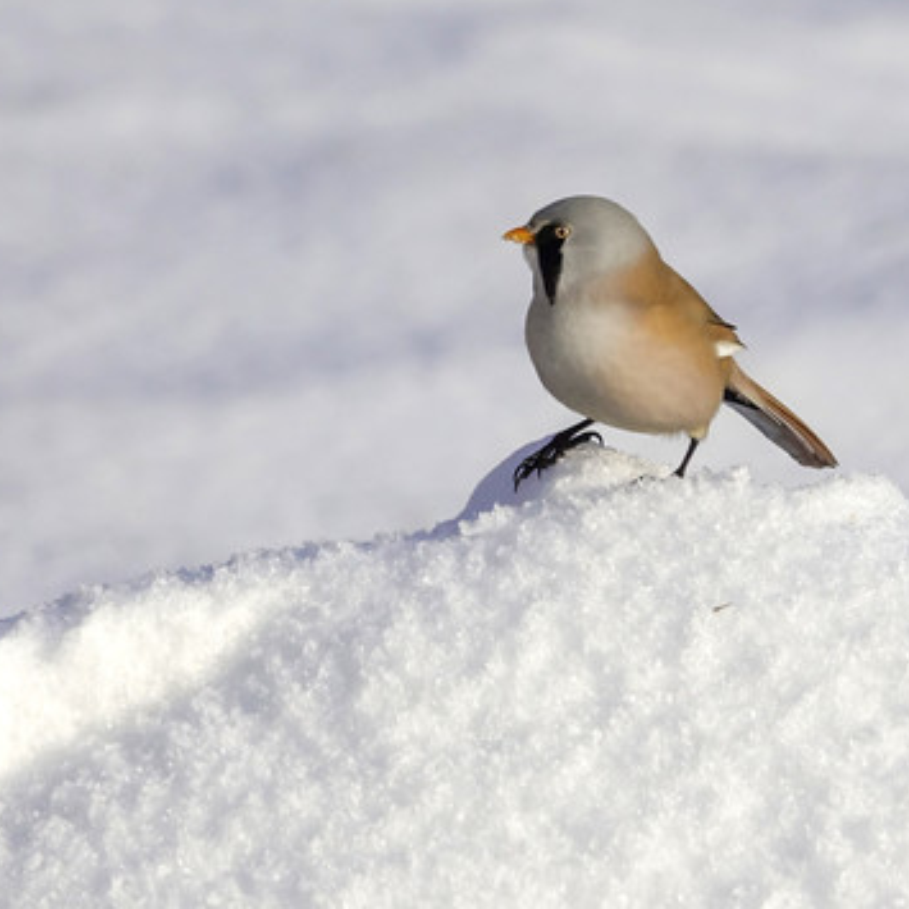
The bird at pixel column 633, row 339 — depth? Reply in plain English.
About 32.3 inches from the camera.
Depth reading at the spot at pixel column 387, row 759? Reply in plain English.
That's 27.8 inches.
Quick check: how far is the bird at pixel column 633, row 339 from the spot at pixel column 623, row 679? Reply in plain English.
I'd say 5.0 inches.
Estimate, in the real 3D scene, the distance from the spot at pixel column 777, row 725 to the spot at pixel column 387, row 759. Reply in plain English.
Approximately 3.5 inches.
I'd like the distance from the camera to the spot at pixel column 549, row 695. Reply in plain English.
That's 28.4 inches.
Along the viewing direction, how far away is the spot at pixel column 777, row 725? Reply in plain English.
Looks like 28.2 inches.
